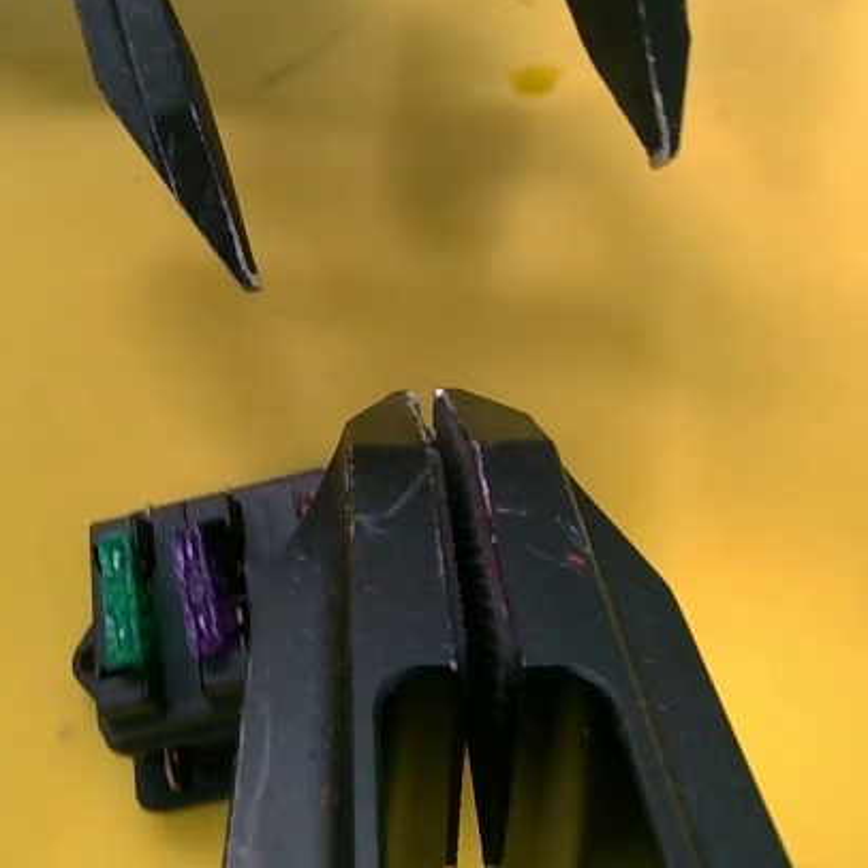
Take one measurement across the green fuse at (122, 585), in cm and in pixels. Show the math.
Physical size ≈ 2.2 cm
Endpoints: (119, 532), (129, 669)
Apparent size = √((129 - 119)² + (669 - 532)²) = 137 px
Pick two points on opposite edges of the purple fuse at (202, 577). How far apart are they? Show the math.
Physical size ≈ 2.1 cm
Endpoints: (193, 526), (217, 654)
Apparent size = √((217 - 193)² + (654 - 526)²) = 130 px
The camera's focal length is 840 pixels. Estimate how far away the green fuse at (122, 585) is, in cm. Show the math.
Depth = focal length × physical size / apparent size = 840 × 2.2 / 137 = 13.5 cm
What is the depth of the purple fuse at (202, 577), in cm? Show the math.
Depth = focal length × physical size / apparent size = 840 × 2.1 / 130 = 13.6 cm
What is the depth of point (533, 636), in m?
0.061
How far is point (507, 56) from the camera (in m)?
0.212
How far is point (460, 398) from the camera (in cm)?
9.4
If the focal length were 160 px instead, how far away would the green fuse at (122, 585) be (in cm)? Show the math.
Depth = focal length × physical size / apparent size = 160 × 2.2 / 137 = 2.6 cm
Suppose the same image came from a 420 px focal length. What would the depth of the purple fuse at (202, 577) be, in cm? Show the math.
Depth = focal length × physical size / apparent size = 420 × 2.1 / 130 = 6.8 cm
